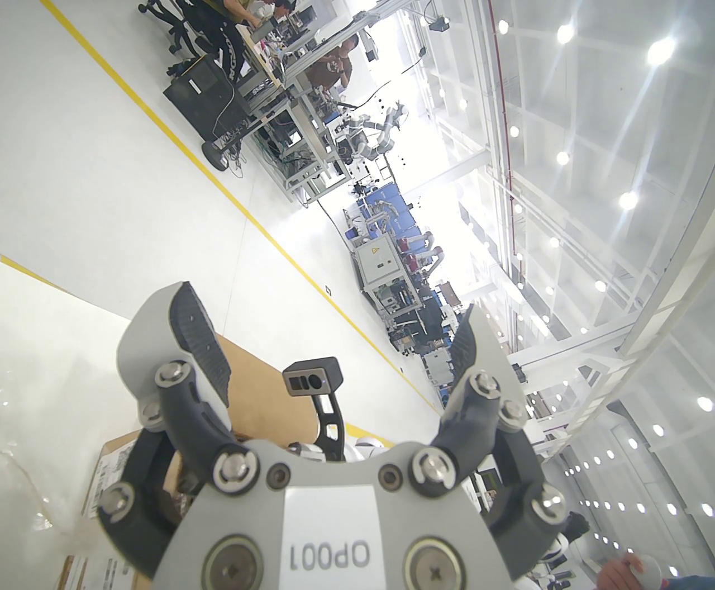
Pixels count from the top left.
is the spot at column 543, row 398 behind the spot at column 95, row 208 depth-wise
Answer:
yes
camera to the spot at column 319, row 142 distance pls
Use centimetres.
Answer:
310
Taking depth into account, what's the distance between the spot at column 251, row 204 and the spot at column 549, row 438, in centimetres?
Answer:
989
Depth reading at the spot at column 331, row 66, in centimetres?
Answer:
323
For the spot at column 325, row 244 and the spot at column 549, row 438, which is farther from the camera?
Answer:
spot at column 549, row 438
